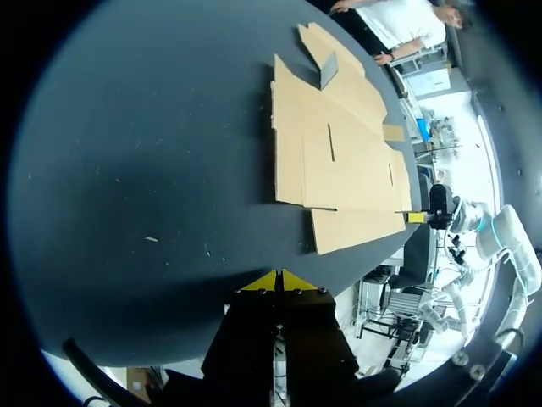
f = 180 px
How far does the spot at column 284, row 107 lie from the point of view of this shot?
1. 3.6 cm
2. 22.0 cm
3. 6.6 cm
4. 12.1 cm
Answer:
4. 12.1 cm
Tell me the distance from the camera to the spot at column 374, row 335.
1. 200.2 cm
2. 372.6 cm
3. 693.4 cm
Answer:
1. 200.2 cm
What depth does the camera see the spot at column 150, row 86 at?
1. 10.7 cm
2. 7.1 cm
Answer:
2. 7.1 cm
How far does the camera sit from the spot at column 239, row 232?
1. 5.0 cm
2. 47.9 cm
3. 22.6 cm
4. 10.7 cm
Answer:
4. 10.7 cm
How far away from the viewer does the spot at column 237, row 147 sit?
1. 10.9 cm
2. 5.8 cm
Answer:
1. 10.9 cm
please estimate depth for the spot at column 178, row 95
1. 17.9 cm
2. 38.3 cm
3. 8.4 cm
Answer:
3. 8.4 cm
Work out how far the spot at column 284, row 107 is from the spot at column 374, row 335.
1. 318.3 cm
2. 687.6 cm
3. 147.3 cm
4. 68.2 cm
Answer:
1. 318.3 cm
